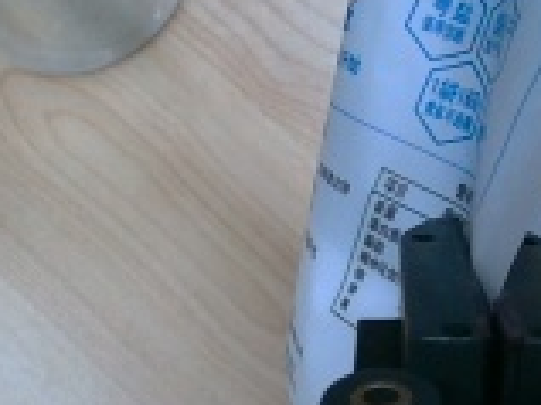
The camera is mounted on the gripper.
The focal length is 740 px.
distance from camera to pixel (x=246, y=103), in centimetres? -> The depth is 24.5 centimetres.
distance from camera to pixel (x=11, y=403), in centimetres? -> The depth is 22.7 centimetres.
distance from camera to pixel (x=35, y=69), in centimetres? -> The depth is 25.6 centimetres.
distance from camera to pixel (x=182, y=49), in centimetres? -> The depth is 25.4 centimetres.
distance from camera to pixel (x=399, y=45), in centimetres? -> The depth is 12.2 centimetres.
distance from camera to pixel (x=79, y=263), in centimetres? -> The depth is 23.6 centimetres.
